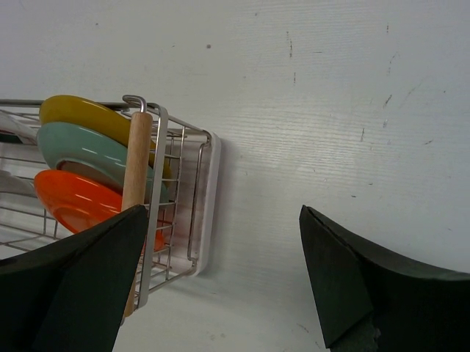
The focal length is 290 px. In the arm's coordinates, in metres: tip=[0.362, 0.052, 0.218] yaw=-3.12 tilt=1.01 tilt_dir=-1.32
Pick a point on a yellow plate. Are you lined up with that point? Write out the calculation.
Yellow plate: pixel (70, 109)
Spot straight below the gripper: (288, 208)
Error right in the picture ≈ -0.167 m
Error up in the picture ≈ 0.089 m
Picture right, in the arm's axes = (cos(yaw), sin(yaw)) = (cos(-3.12), sin(-3.12)) = (-1.000, -0.022)
Picture up, in the arm's axes = (-sin(yaw), cos(yaw)) = (0.022, -1.000)
Move = error right * picture right + error up * picture up = -0.167 * (-1.000, -0.022) + 0.089 * (0.022, -1.000) = (0.169, -0.085) m
Goal = tip + move = (0.362, 0.052) + (0.169, -0.085) = (0.531, -0.033) m
Distance to move = sqrt(0.169^2 + (-0.085)^2) = 0.189 m
Lined up (within 0.02 m)? 0.189 >= 0.02, so no
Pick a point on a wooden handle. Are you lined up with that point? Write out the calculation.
Wooden handle: pixel (141, 121)
Spot straight below the gripper: (288, 208)
Error right in the picture ≈ -0.071 m
Error up in the picture ≈ 0.062 m
Picture right, in the arm's axes = (cos(yaw), sin(yaw)) = (cos(-3.12), sin(-3.12)) = (-1.000, -0.022)
Picture up, in the arm's axes = (-sin(yaw), cos(yaw)) = (0.022, -1.000)
Move = error right * picture right + error up * picture up = -0.071 * (-1.000, -0.022) + 0.062 * (0.022, -1.000) = (0.072, -0.060) m
Goal = tip + move = (0.362, 0.052) + (0.072, -0.060) = (0.434, -0.008) m
Distance to move = sqrt(0.072^2 + (-0.060)^2) = 0.094 m
Lined up (within 0.02 m)? 0.094 >= 0.02, so no
